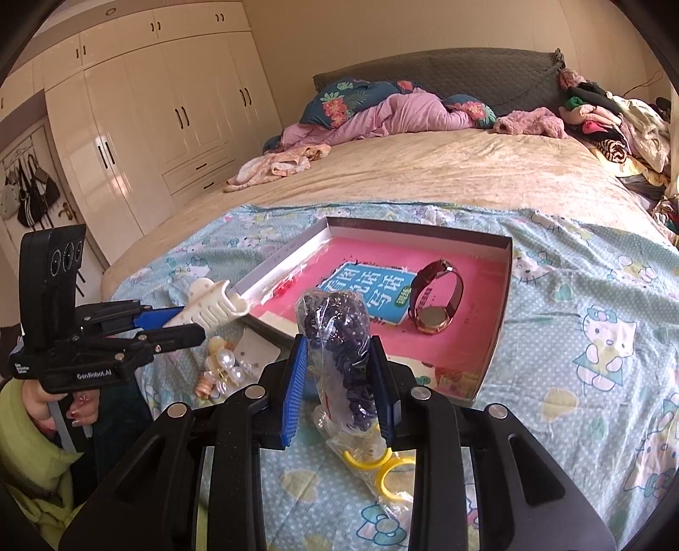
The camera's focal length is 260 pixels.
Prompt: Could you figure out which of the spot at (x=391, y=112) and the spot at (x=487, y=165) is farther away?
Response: spot at (x=391, y=112)

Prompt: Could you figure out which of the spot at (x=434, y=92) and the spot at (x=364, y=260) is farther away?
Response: spot at (x=434, y=92)

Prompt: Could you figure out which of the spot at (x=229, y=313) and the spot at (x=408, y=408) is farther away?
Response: spot at (x=229, y=313)

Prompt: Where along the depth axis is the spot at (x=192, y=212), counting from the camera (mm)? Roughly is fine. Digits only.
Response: 1023

